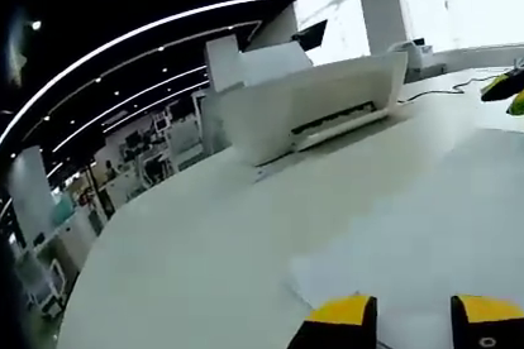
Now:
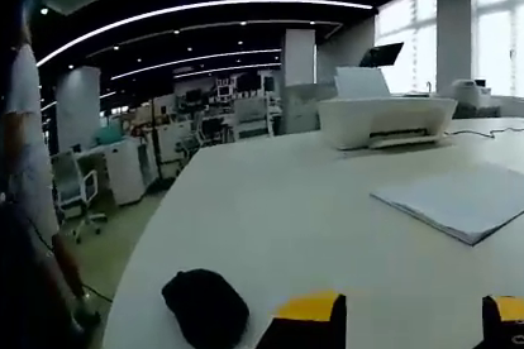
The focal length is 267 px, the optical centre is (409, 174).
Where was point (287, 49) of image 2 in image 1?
[212, 63]
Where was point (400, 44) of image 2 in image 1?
[323, 22]
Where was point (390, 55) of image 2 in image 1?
[314, 35]
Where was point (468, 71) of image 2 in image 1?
[403, 33]
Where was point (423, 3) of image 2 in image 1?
out of view
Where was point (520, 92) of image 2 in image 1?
[465, 43]
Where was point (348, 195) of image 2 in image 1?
[247, 296]
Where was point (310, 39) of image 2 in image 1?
[233, 46]
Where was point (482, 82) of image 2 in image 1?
[421, 41]
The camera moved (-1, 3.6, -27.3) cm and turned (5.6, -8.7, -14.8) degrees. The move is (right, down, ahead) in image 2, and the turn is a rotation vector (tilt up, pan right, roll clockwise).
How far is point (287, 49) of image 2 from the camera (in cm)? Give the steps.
Match in image 1: (212, 63)
Lens distortion: too large to triangulate
Depth by eye: about 492.8 cm
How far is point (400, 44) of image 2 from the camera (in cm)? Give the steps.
Match in image 1: (323, 22)
Lens distortion: too large to triangulate
Depth by eye: about 290.8 cm
